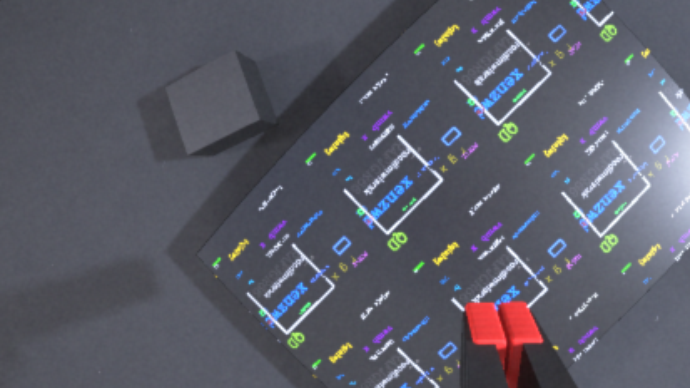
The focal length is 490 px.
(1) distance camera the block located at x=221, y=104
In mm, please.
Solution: About 243 millimetres from the camera.
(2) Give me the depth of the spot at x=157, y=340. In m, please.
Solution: Estimated at 0.292 metres.
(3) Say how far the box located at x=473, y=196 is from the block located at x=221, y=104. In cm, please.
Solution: 13.4 centimetres
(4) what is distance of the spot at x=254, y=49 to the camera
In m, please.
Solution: 0.270 metres.
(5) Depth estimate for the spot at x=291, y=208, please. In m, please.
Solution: Approximately 0.239 metres.
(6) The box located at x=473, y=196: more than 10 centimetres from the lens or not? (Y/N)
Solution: Y
